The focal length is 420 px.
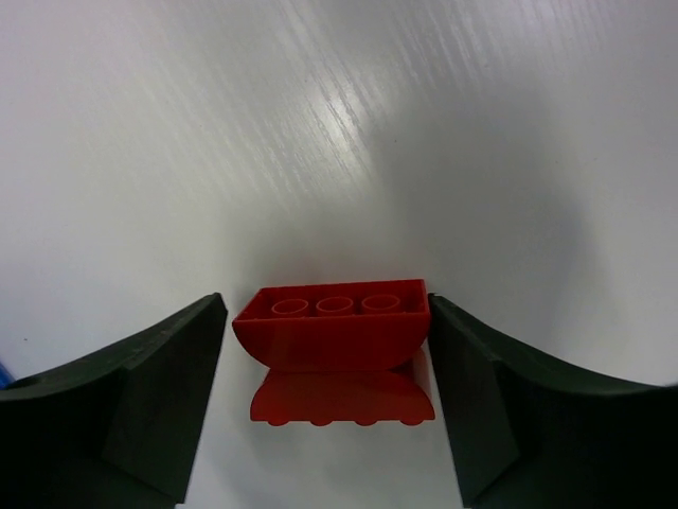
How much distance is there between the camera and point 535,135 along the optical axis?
0.135m

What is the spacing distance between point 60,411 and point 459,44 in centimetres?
13.9

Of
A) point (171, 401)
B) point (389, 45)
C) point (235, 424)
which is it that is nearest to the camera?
point (171, 401)

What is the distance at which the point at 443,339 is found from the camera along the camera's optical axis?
0.416 feet

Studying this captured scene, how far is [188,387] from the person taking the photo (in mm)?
115

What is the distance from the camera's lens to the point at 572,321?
0.151 metres

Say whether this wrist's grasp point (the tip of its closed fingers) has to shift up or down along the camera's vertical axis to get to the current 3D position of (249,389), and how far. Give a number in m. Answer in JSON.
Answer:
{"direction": "down", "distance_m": 0.039}

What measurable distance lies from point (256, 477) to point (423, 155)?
0.160m

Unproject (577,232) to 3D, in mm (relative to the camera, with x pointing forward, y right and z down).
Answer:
(142, 81, -8)

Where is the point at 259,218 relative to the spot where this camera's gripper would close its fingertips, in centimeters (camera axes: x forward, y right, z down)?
(0.6, -2.5, -3.2)

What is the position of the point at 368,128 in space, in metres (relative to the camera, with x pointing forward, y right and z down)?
(0.142, 0.009, -0.043)

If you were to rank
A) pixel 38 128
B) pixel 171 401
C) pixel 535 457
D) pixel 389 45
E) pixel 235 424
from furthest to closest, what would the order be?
1. pixel 235 424
2. pixel 38 128
3. pixel 389 45
4. pixel 171 401
5. pixel 535 457

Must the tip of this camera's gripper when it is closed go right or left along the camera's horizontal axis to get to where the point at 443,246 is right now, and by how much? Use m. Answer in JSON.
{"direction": "right", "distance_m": 0.043}

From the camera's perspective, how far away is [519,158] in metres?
0.138

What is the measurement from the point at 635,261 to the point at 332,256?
0.106 metres

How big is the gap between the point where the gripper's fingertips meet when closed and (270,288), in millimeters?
22

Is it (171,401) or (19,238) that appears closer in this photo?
(171,401)

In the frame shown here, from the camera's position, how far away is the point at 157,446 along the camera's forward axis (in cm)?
9.7

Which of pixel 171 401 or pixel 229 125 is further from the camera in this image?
pixel 229 125

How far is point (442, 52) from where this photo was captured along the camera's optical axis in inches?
5.21

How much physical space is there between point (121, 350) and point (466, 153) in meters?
0.118

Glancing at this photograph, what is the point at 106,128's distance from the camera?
0.504ft

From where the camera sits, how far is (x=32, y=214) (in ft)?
0.550

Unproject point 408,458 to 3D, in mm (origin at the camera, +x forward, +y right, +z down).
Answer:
(176, 28, 87)

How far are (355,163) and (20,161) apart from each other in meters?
0.132

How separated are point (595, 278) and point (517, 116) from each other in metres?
0.064
